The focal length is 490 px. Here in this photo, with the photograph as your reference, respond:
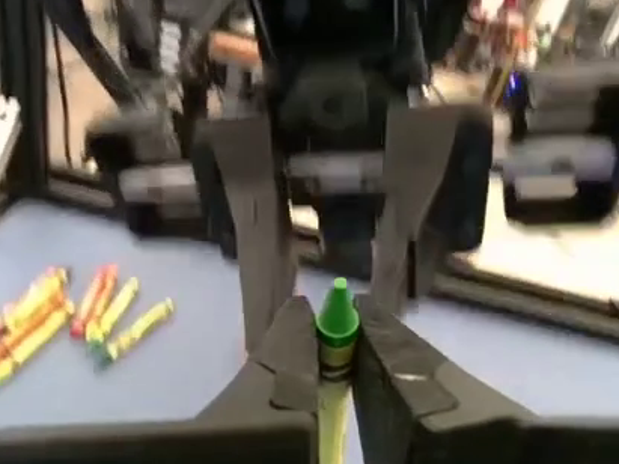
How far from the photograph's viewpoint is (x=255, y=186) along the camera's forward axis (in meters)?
0.148

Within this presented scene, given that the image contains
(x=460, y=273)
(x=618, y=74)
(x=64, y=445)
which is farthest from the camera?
(x=460, y=273)

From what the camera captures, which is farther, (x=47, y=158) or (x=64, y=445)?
(x=47, y=158)

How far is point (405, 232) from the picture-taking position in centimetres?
12.9

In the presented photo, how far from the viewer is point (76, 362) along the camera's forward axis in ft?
1.123

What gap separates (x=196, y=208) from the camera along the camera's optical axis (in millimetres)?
198

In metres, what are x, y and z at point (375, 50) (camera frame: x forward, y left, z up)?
(0.173, -0.023, 0.063)

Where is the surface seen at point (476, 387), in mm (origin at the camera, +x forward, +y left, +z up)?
(67, -23, -21)

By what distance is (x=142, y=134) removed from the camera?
0.594ft

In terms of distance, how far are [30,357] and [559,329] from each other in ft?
1.688

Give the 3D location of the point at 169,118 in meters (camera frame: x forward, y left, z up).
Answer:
(0.177, 0.052, 0.042)

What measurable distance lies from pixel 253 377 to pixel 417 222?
7.7cm

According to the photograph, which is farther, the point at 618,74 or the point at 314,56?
the point at 314,56

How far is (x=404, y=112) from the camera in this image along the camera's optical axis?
0.489 ft

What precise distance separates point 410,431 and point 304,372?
0.016 meters

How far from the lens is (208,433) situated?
0.110 feet

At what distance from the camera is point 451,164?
14.9 cm

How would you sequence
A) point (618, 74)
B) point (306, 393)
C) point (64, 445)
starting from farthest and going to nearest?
point (618, 74) > point (306, 393) > point (64, 445)

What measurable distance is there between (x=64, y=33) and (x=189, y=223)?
1.181 feet

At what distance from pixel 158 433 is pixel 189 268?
1.500 ft

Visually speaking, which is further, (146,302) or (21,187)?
(21,187)

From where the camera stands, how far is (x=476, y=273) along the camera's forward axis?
57.8 centimetres

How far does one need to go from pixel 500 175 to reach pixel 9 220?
0.475m
